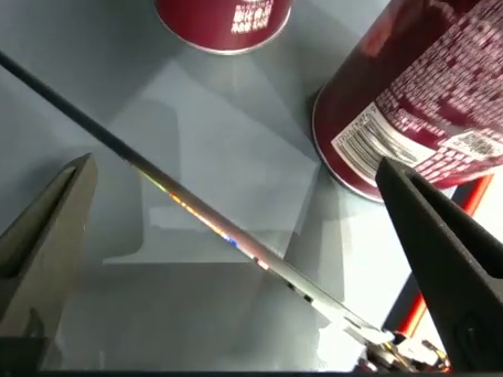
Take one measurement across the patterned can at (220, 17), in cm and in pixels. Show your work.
Real size: about 6.0 cm
Edges: (160, 17), (288, 17)
Apparent size = 288 - 160 = 128 px
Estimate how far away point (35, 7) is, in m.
0.173
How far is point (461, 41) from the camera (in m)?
0.086
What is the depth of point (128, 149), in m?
0.157
